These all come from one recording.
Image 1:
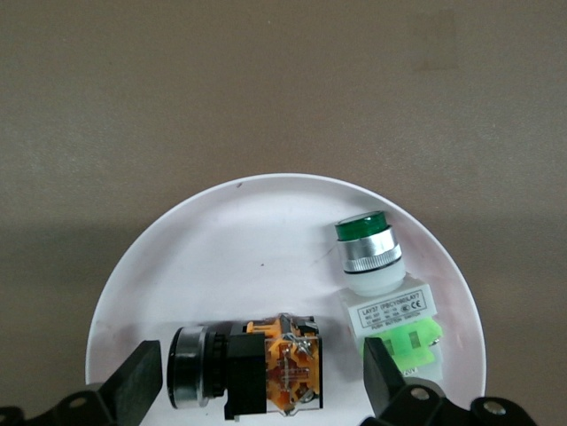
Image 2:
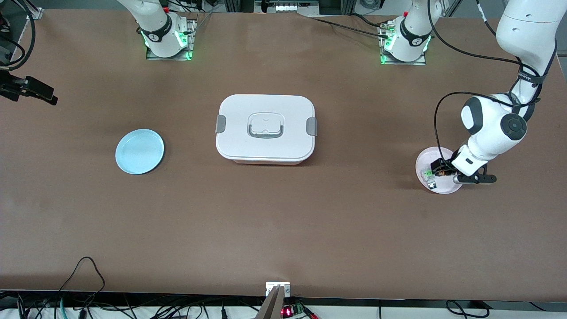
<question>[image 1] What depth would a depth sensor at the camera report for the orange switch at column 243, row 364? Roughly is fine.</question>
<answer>about 15 cm</answer>
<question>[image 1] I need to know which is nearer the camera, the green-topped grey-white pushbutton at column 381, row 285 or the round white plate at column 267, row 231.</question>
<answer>the green-topped grey-white pushbutton</answer>
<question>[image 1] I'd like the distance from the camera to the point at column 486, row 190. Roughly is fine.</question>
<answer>about 17 cm</answer>
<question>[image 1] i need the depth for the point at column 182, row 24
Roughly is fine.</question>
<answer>about 17 cm</answer>
